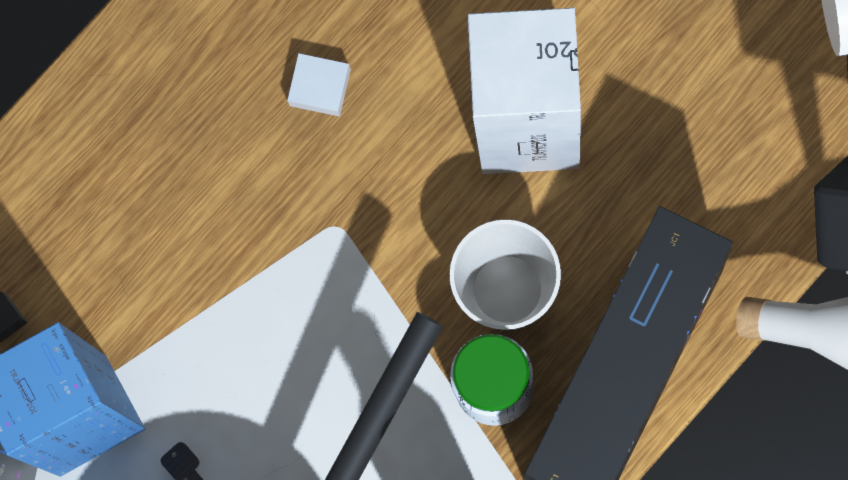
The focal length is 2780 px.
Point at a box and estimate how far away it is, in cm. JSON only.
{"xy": [525, 90], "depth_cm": 192.6}
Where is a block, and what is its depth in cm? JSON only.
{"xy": [319, 85], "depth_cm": 214.0}
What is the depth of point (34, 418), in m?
1.921
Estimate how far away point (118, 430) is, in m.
2.064
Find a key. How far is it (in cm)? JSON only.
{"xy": [181, 463], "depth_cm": 211.5}
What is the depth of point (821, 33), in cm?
214.6
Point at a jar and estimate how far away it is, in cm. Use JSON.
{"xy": [492, 379], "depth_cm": 201.6}
